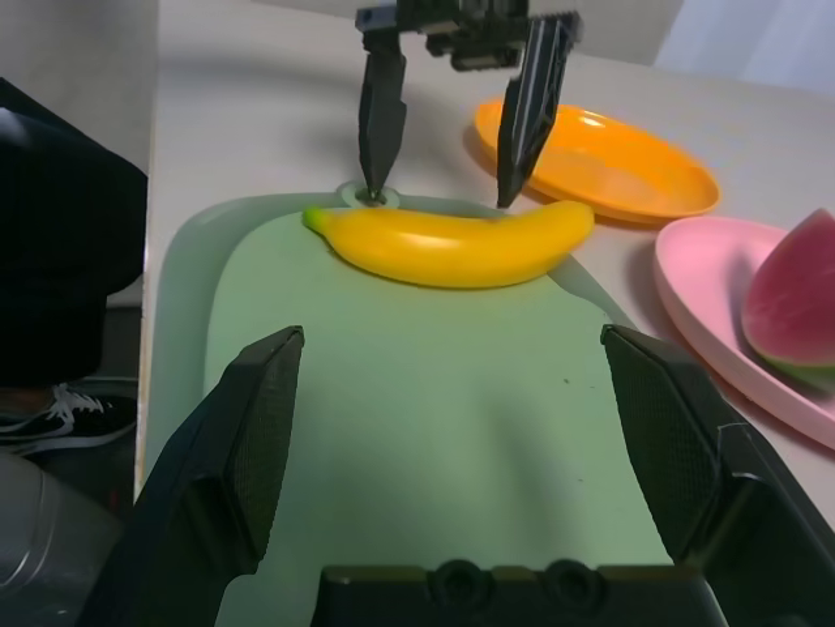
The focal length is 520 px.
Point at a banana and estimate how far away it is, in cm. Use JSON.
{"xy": [412, 247], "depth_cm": 24.0}
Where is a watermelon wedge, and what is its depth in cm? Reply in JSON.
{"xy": [789, 301], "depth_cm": 23.8}
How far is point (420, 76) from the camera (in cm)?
50.9
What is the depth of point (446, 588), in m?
0.063
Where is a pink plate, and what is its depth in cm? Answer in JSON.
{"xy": [709, 257], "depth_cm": 31.9}
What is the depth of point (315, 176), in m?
0.320
